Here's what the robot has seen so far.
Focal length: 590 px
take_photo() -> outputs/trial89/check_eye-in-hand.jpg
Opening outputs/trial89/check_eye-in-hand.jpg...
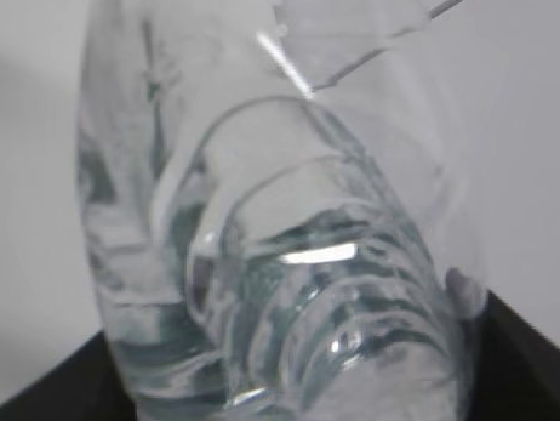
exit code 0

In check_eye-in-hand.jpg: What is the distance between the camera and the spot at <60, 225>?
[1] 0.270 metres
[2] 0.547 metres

1

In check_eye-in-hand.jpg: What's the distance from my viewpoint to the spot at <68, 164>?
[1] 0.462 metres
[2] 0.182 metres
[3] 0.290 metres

3

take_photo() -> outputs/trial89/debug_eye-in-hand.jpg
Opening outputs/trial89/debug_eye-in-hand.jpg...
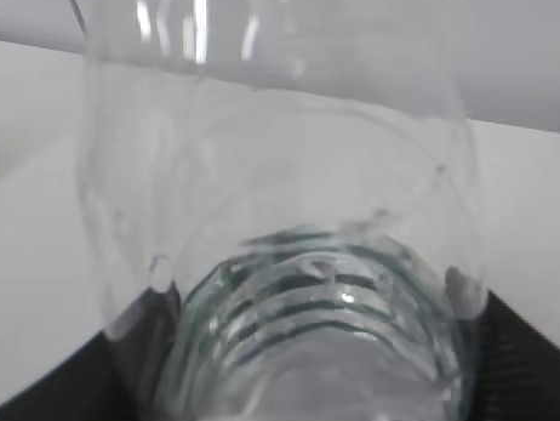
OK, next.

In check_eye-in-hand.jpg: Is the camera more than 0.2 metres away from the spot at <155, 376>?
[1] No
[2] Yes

1

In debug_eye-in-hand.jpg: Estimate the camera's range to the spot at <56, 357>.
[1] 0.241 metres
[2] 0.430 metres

1

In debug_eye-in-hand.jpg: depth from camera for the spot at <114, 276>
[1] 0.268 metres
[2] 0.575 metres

1

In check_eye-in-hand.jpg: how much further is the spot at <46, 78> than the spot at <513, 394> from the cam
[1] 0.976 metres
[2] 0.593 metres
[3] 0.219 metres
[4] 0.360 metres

3

